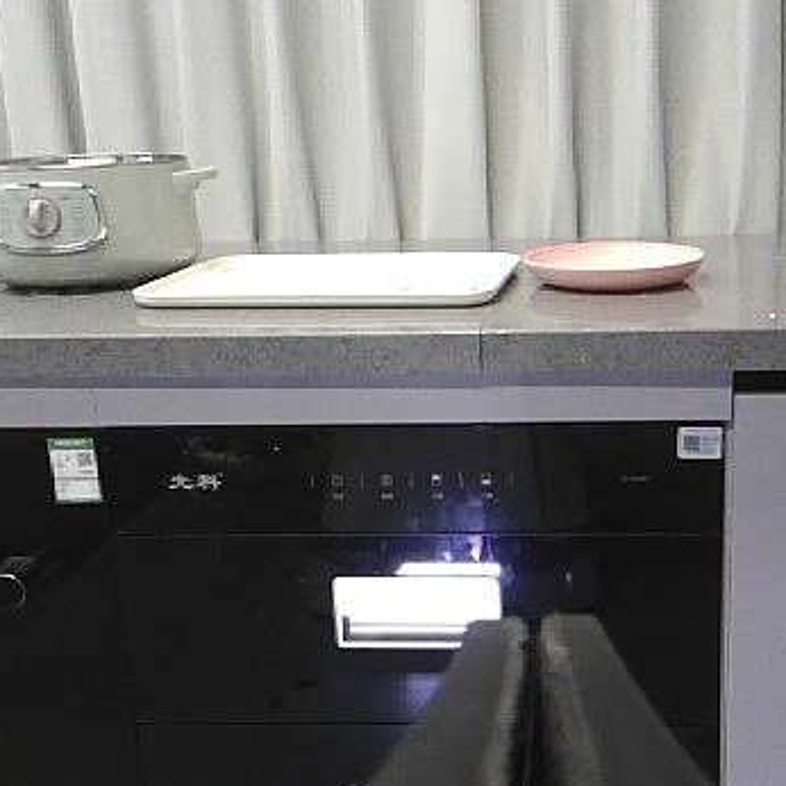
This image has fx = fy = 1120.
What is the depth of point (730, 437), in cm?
103.5
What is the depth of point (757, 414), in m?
1.025
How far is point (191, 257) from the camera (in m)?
1.340
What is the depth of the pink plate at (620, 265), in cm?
119.1
